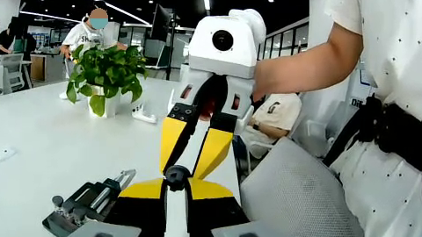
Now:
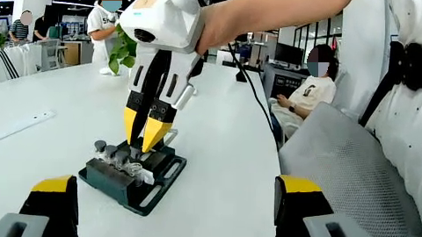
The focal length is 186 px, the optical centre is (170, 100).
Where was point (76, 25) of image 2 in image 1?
[41, 36]
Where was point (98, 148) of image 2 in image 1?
[56, 205]
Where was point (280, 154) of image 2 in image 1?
[241, 188]
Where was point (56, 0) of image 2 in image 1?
[23, 10]
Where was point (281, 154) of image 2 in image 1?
[243, 188]
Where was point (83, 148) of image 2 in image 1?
[44, 194]
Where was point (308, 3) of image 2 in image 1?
moved
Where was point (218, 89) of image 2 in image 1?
hidden
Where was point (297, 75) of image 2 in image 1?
hidden
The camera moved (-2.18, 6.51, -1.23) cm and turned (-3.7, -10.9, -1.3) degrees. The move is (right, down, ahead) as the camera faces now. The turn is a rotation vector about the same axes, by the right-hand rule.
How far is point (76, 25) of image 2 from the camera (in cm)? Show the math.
Same point in image 1: (41, 36)
Lens distortion: too large to triangulate
Depth by eye ≈ 512.7 cm
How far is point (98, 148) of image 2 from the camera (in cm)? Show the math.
Same point in image 1: (56, 205)
Lens distortion: too large to triangulate
Depth by eye ≈ 25.5 cm
